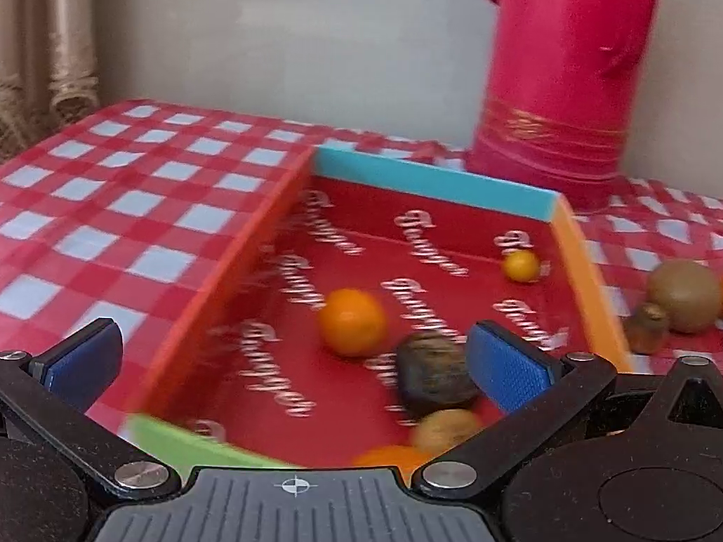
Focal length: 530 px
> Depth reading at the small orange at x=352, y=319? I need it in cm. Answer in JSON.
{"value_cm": 23.3}
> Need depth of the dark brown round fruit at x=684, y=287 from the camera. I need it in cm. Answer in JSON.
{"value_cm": 25.6}
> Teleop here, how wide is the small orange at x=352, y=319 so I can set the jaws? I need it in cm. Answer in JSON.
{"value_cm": 3.2}
